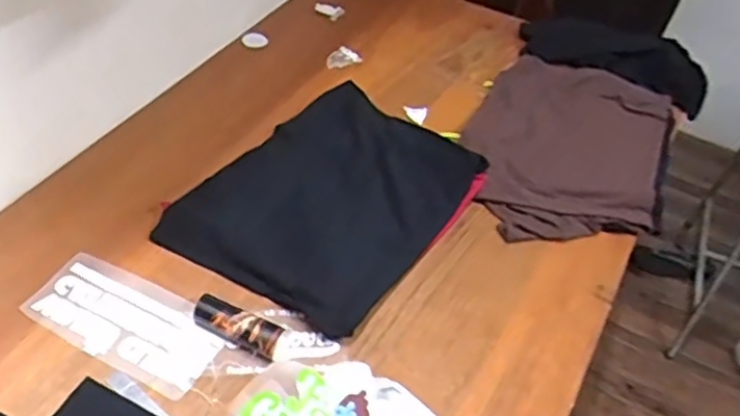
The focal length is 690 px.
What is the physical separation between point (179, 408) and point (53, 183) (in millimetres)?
451

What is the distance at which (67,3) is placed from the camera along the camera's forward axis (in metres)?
1.00

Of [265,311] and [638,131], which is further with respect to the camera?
[638,131]

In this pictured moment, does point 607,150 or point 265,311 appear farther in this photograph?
point 607,150

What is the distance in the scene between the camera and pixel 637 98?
5.099 feet

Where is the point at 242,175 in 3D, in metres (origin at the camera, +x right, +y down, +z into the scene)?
(-0.220, -0.055, 1.178)

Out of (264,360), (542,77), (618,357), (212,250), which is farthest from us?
(618,357)

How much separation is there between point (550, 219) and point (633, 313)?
110.2 cm

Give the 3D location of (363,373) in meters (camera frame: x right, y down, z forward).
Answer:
(-0.010, 0.216, 0.893)

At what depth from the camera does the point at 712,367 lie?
2.15 meters

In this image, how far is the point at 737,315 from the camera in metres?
2.31

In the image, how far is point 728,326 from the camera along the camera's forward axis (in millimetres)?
2283

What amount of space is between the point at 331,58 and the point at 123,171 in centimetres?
58.1

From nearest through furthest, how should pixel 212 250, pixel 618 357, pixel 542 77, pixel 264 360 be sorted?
pixel 264 360, pixel 212 250, pixel 542 77, pixel 618 357

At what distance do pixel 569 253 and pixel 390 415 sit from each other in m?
0.48

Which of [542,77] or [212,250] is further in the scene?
[542,77]

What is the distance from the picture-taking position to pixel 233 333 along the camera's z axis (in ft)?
3.07

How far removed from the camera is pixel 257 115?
52.16 inches

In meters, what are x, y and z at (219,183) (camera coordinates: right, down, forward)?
(-0.255, -0.041, 1.154)

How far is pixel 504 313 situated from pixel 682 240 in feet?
5.51

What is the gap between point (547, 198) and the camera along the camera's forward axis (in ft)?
4.14

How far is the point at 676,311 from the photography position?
227.2cm

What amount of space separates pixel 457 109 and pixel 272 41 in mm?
423
